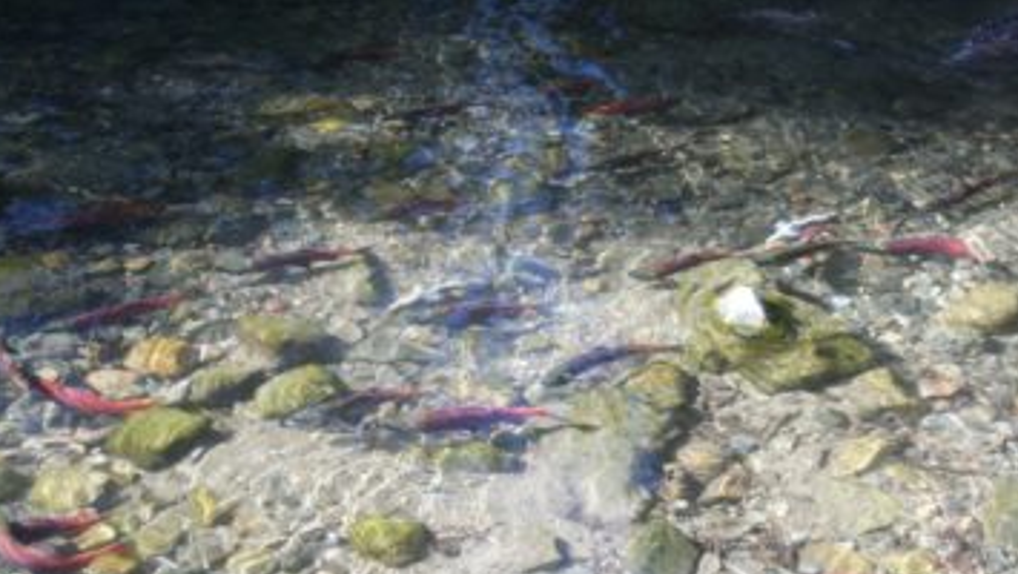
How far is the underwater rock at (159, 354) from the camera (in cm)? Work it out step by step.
Edge pixels: (124, 355), (195, 358)
Real size ≈ 30.5 cm
Size in pixels = √((195 − 124)² + (358 − 355)²) = 71 px
Focal length ≈ 1330 px
Depth = focal length × real size ÷ size in pixels = 1330 × 30.5 ÷ 71 = 571.3 cm
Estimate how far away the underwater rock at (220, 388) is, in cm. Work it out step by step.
Edge pixels: (189, 379), (263, 379)
Real size ≈ 30.1 cm
Size in pixels = 263 − 189 = 74 px
Depth = focal length × real size ÷ size in pixels = 1330 × 30.1 ÷ 74 = 541.0 cm
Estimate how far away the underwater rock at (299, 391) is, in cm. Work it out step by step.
Edge pixels: (251, 406), (338, 374)
Real size ≈ 37.1 cm
Size in pixels = √((338 − 251)² + (406 − 374)²) = 93 px
Depth = focal length × real size ÷ size in pixels = 1330 × 37.1 ÷ 93 = 530.6 cm
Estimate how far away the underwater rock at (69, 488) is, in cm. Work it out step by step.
Edge pixels: (28, 489), (106, 489)
Real size ≈ 28.8 cm
Size in pixels = 106 − 28 = 78 px
Depth = focal length × real size ÷ size in pixels = 1330 × 28.8 ÷ 78 = 491.1 cm
